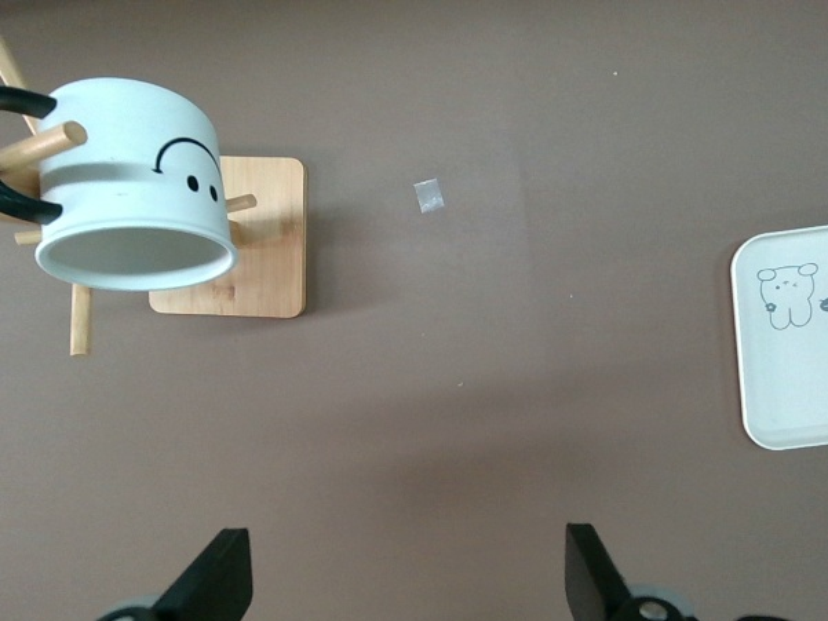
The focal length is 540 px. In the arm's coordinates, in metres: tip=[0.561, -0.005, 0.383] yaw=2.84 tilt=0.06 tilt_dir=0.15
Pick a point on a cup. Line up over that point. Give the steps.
Cup: at (131, 192)
Spot straight below the gripper: (455, 354)
Offset right in the image ≈ -0.144 m
Offset up in the image ≈ 0.124 m
Image right, in the arm's axes = (cos(yaw), sin(yaw)) = (cos(2.84), sin(2.84)) = (-0.955, 0.297)
Image up, in the arm's axes = (-sin(yaw), cos(yaw)) = (-0.297, -0.955)
Move = offset right × image right + offset up × image up = -0.144 × (-0.955, 0.297) + 0.124 × (-0.297, -0.955) = (0.101, -0.161) m
Goal = tip + move = (0.561, -0.005) + (0.101, -0.161) = (0.662, -0.166) m
Distance to move = √(0.101² + (-0.161)²) = 0.190 m
Lined up before the move (within 0.02 m)? 0.190 ≥ 0.02, so no
